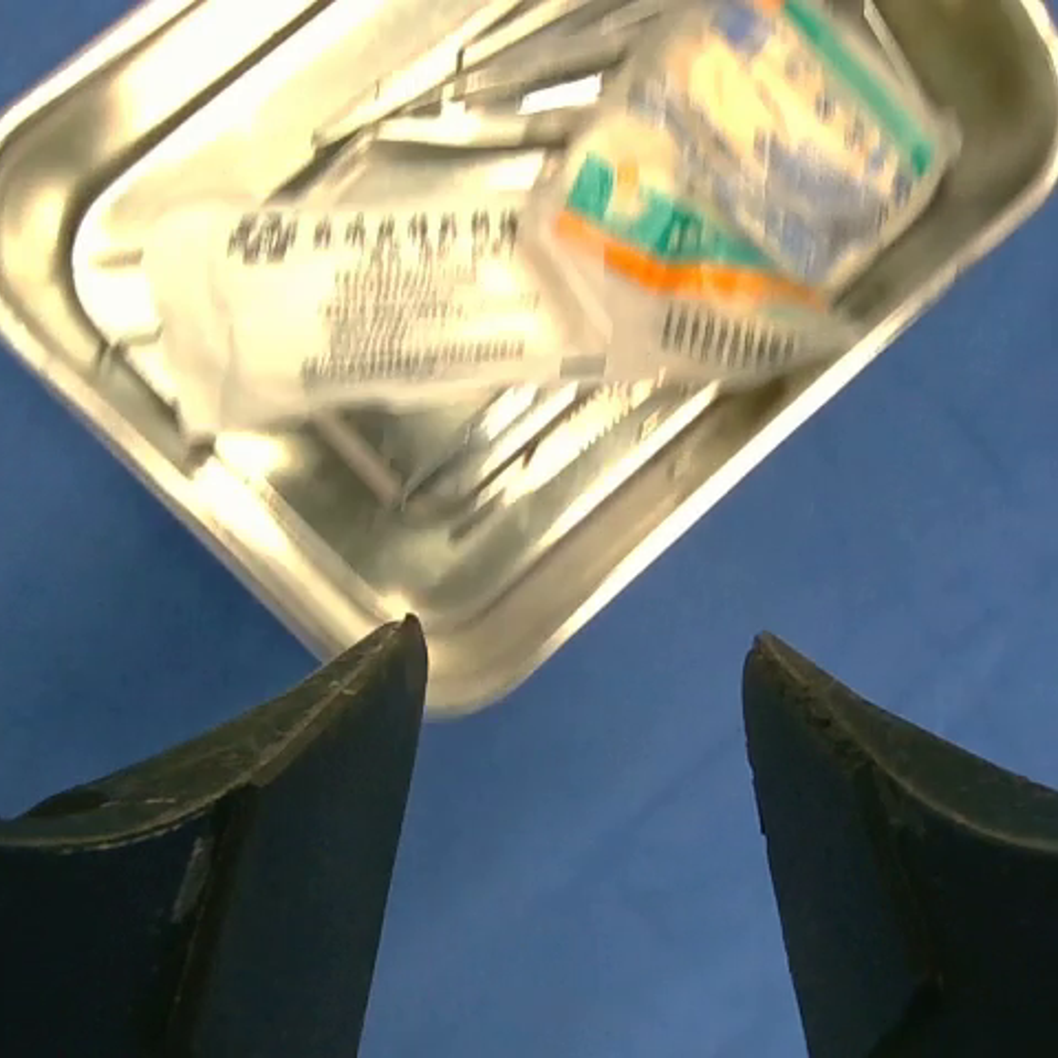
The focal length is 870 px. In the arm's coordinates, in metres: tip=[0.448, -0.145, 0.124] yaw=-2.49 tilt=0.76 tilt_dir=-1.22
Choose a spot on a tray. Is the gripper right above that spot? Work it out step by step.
Tray: pixel (499, 519)
Going straight down, the gripper lands at: (486, 547)
Gap right in the picture ≈ 0.005 m
Gap up in the picture ≈ 0.008 m
Picture right, in the arm's axes = (cos(yaw), sin(yaw)) = (cos(-2.49), sin(-2.49)) = (-0.795, -0.606)
Picture up, in the arm's axes = (-sin(yaw), cos(yaw)) = (0.606, -0.795)
Move = gap right · picture right + gap up · picture up = 0.005 · (-0.795, -0.606) + 0.008 · (0.606, -0.795) = (0.001, -0.009) m
Target = tip + move = (0.448, -0.145) + (0.001, -0.009) = (0.449, -0.154) m
Length of the move = √(0.001² + (-0.009)²) = 0.009 m
Lined up (within 0.02 m)? 0.009 < 0.02, so yes
